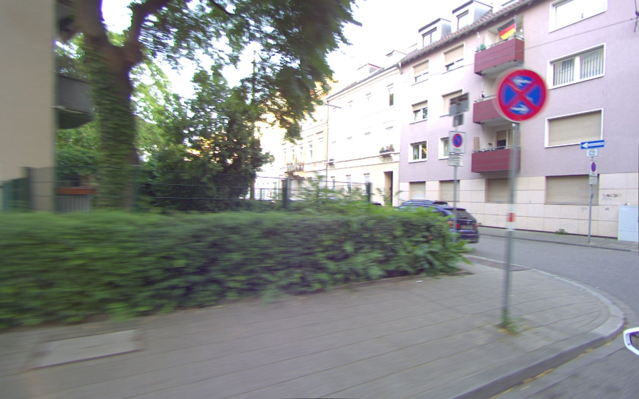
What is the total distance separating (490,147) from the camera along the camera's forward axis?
1986 centimetres

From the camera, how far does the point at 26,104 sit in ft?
25.4

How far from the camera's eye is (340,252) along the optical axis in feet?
17.4

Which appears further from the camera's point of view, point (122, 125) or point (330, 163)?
point (330, 163)

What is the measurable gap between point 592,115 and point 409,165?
433 inches

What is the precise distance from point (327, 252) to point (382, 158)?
74.8ft

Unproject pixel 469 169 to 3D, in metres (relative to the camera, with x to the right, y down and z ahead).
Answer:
(9.00, -1.90, 19.94)

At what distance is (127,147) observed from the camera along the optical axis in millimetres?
5995

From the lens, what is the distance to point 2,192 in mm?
7140

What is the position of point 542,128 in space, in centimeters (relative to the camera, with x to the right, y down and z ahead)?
(1120, -360, 1661)

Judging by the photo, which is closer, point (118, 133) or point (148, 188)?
point (118, 133)

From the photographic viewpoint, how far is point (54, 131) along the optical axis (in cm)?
832

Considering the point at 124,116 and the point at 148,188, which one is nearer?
the point at 124,116

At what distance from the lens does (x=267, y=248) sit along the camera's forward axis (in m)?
4.48

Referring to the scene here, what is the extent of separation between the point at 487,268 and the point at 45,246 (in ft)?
24.4

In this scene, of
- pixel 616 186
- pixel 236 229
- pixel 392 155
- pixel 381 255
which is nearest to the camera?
pixel 236 229

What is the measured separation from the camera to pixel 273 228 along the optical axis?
14.9 ft

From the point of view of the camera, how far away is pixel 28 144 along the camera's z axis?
25.5 feet

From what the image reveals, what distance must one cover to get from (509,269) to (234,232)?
600 centimetres

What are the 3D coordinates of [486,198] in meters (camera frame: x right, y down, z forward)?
(9.70, -0.19, 19.32)

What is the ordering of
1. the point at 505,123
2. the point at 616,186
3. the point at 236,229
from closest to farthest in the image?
the point at 505,123
the point at 236,229
the point at 616,186

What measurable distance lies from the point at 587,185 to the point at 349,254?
15304 mm

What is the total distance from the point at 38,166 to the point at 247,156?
8.79 m
